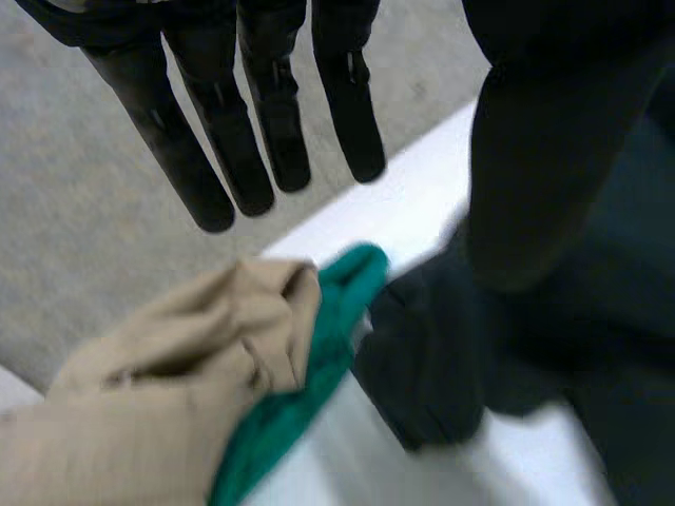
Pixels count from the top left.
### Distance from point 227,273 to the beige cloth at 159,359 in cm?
Best guess: 10.8 centimeters.

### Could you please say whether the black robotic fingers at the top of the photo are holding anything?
No, the black fingers at the top do not appear to be holding anything.

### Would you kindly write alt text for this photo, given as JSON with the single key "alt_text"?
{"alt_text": "Black robotic fingers above a white surface with beige, green and dark fabric items, with a grey floor behind."}

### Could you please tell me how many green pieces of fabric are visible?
There is one green piece of fabric visible.

